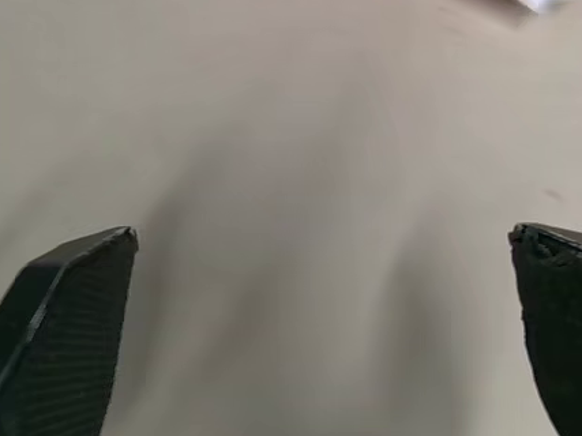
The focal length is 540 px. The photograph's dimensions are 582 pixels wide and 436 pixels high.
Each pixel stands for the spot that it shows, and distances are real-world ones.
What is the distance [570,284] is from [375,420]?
5.2cm

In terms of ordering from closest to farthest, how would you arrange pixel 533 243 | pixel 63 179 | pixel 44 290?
1. pixel 44 290
2. pixel 533 243
3. pixel 63 179

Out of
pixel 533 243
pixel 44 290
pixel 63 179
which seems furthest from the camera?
pixel 63 179

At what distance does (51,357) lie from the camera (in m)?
0.067

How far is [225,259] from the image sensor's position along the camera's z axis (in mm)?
130

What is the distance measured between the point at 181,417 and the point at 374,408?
40mm

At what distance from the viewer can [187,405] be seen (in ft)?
0.350

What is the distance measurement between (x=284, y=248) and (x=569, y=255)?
0.069m

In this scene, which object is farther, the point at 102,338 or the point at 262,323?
the point at 262,323

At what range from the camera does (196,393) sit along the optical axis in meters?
0.109

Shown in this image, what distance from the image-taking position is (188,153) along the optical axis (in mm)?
144

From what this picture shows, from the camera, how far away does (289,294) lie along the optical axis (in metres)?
0.128

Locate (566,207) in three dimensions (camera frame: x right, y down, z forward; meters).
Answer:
(0.075, -0.003, 0.149)

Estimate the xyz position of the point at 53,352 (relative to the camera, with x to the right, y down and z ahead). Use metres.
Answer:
(-0.030, 0.017, 0.067)

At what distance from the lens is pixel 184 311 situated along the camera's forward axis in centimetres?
12.1

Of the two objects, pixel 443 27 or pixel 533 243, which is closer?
pixel 533 243

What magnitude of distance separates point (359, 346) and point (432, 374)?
17 millimetres

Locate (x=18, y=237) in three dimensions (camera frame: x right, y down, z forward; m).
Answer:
(-0.064, 0.005, 0.124)

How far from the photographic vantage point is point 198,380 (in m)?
0.111

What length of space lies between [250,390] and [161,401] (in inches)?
0.73

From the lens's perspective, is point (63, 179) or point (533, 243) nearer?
point (533, 243)

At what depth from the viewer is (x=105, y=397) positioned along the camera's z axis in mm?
83

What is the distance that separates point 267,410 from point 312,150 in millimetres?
71
